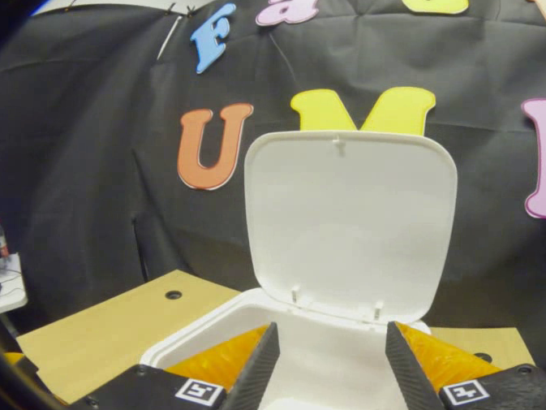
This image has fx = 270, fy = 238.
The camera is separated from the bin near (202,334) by 20.8 cm.
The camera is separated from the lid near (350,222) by 21.4 cm.
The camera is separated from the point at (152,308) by 66.9 cm.
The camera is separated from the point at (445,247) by 17.0 cm.
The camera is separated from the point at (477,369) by 5.4 cm.
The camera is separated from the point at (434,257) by 17.6 cm.
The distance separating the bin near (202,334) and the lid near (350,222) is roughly 18.2 cm.
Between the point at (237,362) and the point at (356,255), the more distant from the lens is the point at (356,255).
